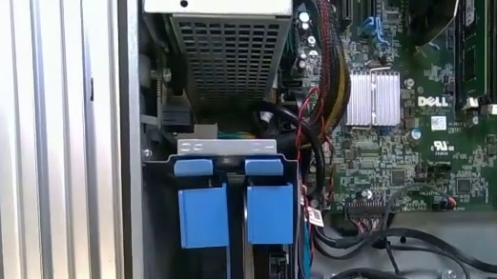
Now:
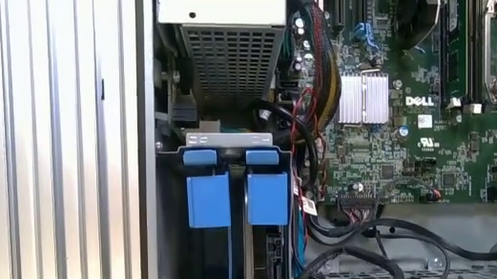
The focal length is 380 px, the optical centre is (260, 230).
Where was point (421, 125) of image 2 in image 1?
[434, 127]
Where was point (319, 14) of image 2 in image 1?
[326, 6]
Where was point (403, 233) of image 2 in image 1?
[416, 244]
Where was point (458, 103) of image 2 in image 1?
[475, 103]
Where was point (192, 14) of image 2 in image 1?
[183, 3]
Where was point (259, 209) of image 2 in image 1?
[261, 226]
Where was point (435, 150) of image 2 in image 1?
[449, 155]
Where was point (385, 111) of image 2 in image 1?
[396, 113]
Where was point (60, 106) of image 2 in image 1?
[46, 107]
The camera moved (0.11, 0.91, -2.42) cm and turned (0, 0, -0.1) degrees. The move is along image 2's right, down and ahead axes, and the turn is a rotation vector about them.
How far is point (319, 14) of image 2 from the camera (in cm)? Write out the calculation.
In image 1: (326, 6)
Lens distortion: small
With the camera's turn undone = (326, 6) rotated by (0, 0, 0.1) degrees = (326, 6)
Parallax in y = 6 - 14 = -8 px, too small to triangulate
Depth ≈ 25.8 cm
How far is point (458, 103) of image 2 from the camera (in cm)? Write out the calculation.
In image 1: (475, 103)
Lens distortion: small
With the camera's turn undone = (475, 103) rotated by (0, 0, 0.1) degrees = (475, 103)
Parallax in x = 475 - 458 = 17 px
Pixels from centre = 475 - 260 = 215 px
Depth = (focal length * move right - pixels from centre * move ahead) / parallax = (380 * 0.11 - 215 * (-2.42)) / 17 = (41.8 - (-520.3)) / 17 = 562.1 / 17 = 33.1 cm
